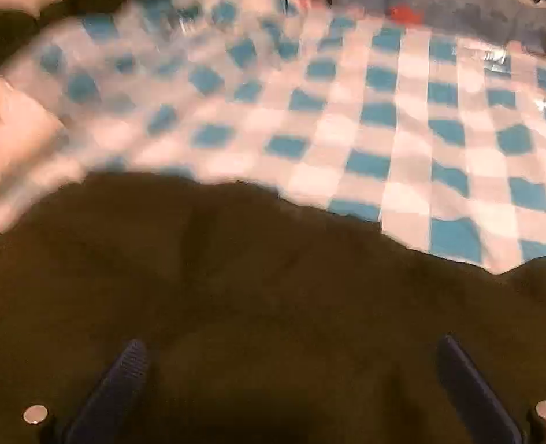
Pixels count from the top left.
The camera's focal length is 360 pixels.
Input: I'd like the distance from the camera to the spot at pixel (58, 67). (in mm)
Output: 475mm
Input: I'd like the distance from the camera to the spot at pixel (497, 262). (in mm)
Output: 304mm
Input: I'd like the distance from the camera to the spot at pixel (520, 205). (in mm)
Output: 365mm
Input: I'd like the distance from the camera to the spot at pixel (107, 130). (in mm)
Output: 491mm
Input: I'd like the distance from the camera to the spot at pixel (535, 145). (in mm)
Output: 427mm
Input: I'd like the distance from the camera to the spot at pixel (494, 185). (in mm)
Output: 398mm
